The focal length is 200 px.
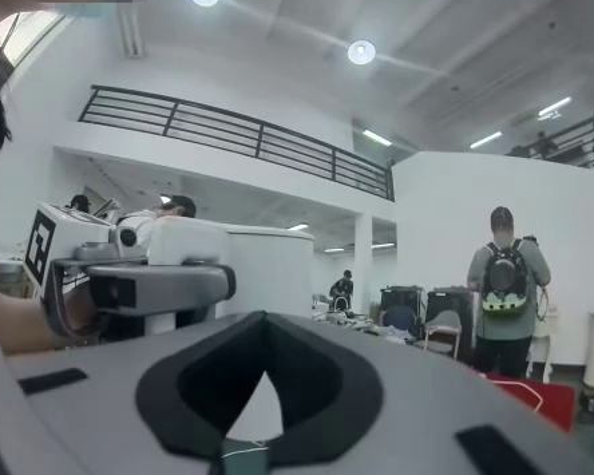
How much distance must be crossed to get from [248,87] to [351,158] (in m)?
2.365

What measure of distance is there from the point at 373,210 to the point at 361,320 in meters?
2.512

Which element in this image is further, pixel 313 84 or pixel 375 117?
pixel 375 117

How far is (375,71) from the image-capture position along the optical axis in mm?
3587

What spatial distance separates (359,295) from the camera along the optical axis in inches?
135.77

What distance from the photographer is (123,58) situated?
6.301ft

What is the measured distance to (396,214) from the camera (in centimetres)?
376.2

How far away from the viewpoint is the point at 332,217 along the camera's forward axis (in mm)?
4380

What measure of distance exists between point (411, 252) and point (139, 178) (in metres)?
4.969

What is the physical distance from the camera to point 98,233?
13.6 centimetres

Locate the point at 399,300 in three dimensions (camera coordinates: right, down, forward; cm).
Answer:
(151.4, 94.0, 284.1)

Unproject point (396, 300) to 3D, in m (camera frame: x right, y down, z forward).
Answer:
(1.493, 0.951, 2.885)

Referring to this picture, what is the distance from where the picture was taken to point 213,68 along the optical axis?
2.650 meters

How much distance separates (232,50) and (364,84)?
3.034 metres

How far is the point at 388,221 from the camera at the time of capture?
3.816m

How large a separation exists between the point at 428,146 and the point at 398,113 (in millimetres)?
1325

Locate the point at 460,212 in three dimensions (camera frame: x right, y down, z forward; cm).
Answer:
(245.9, -32.5, 262.1)

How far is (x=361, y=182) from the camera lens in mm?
3757

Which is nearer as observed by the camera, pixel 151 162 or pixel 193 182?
pixel 151 162

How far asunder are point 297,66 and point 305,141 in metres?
1.721

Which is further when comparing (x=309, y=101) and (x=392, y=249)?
(x=392, y=249)
